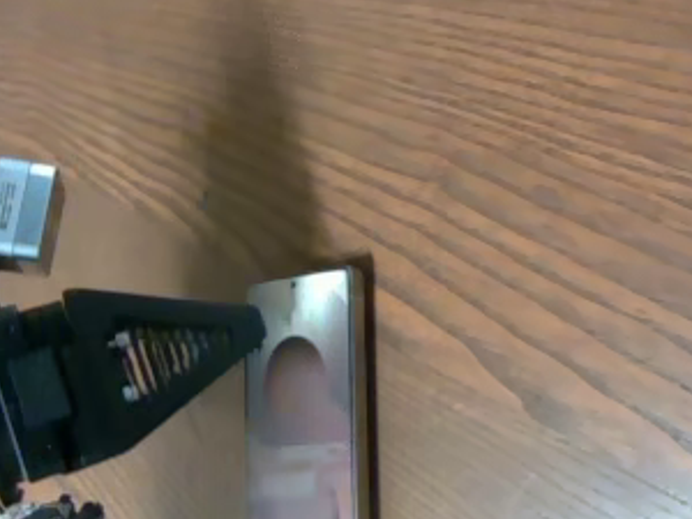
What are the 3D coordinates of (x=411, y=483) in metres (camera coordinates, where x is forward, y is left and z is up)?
(0.299, -0.027, -0.090)

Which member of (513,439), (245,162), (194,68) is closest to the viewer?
(513,439)

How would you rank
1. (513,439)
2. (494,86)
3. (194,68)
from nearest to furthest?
(513,439) → (494,86) → (194,68)

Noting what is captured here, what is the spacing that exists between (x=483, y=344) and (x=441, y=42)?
12.6 cm

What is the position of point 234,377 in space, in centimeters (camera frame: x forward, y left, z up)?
(38.8, 5.5, -6.0)

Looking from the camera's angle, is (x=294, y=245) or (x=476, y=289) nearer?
(x=476, y=289)

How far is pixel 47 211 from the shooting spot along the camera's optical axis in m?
0.33

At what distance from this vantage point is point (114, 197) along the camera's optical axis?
1.630 ft

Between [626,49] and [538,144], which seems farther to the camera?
[538,144]

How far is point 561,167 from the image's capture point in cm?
26.3

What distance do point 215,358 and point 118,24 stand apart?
28.9 centimetres

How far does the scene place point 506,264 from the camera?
0.28 metres

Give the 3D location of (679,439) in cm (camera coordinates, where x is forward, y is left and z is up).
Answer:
(22.2, -10.4, -5.6)

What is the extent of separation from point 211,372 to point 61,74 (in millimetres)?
341

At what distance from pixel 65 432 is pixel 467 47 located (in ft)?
0.70

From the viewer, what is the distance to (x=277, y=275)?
372mm

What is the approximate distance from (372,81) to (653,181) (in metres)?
0.14

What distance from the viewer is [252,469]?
1.203 ft

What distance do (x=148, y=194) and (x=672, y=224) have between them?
32.5 centimetres

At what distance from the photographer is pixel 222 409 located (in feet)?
1.29

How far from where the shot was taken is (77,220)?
0.53 m

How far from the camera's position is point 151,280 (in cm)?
45.6

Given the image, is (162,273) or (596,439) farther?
(162,273)
